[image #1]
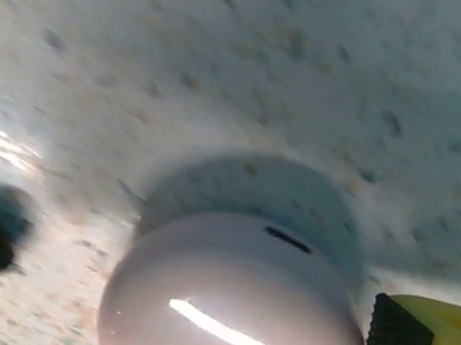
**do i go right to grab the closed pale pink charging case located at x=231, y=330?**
yes

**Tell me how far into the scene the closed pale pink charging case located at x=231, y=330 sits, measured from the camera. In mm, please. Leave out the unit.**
93

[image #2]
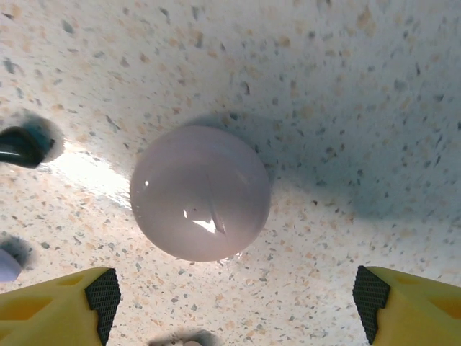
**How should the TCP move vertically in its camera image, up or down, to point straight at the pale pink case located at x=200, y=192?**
up

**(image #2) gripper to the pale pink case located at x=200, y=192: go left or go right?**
left

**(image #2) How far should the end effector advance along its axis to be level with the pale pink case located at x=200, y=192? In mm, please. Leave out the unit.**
15

